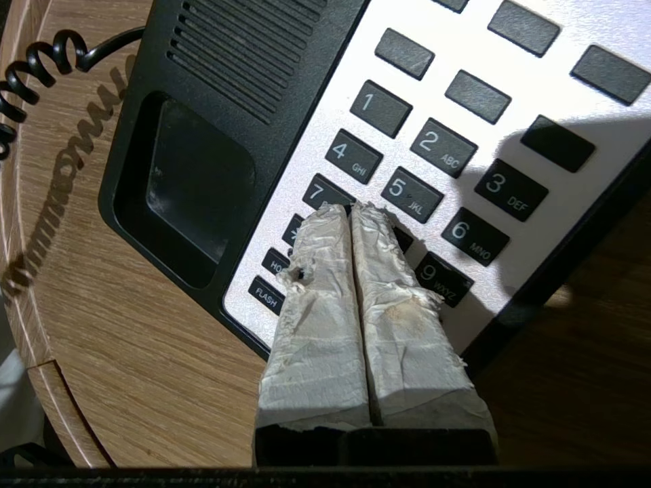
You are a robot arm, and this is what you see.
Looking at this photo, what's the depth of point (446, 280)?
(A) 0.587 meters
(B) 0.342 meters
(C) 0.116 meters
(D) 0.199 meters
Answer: C
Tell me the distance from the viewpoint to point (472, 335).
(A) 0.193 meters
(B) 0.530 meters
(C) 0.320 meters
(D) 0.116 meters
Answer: D
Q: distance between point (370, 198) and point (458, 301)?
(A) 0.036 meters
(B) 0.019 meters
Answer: A
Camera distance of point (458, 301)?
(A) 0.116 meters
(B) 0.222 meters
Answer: A
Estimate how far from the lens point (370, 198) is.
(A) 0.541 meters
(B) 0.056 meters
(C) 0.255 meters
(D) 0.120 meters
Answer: D
